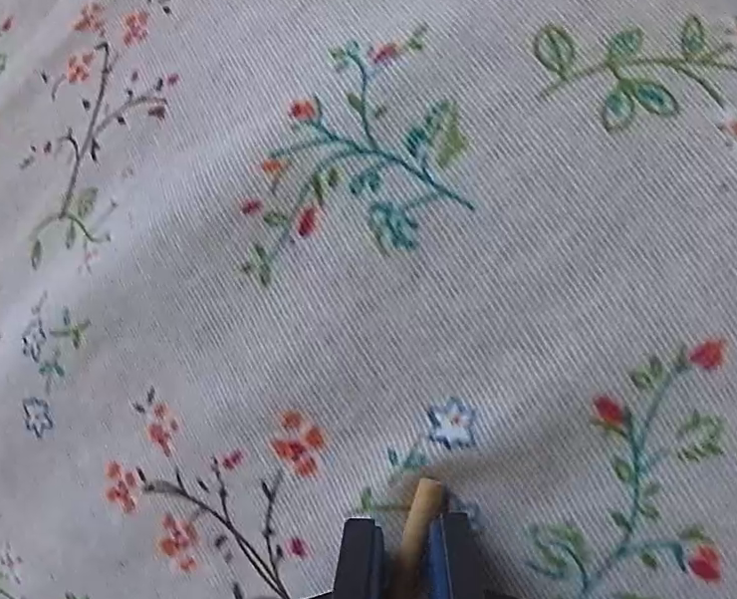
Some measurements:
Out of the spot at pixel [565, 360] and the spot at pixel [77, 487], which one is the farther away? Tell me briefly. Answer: The spot at pixel [77, 487] is farther.
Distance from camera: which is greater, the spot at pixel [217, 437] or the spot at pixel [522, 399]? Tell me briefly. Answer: Probably the spot at pixel [217, 437].
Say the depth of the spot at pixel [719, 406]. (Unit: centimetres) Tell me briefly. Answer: The camera is 10.6 cm from the spot at pixel [719, 406].
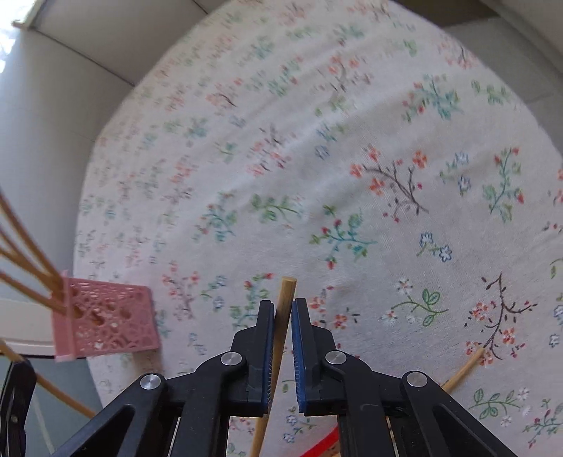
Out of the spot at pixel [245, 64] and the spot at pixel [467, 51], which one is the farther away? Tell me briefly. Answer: The spot at pixel [245, 64] is farther.
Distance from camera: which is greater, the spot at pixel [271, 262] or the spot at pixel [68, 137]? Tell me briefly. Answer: Probably the spot at pixel [68, 137].
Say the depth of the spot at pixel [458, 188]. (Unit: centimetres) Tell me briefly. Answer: The camera is 13.5 cm from the spot at pixel [458, 188].
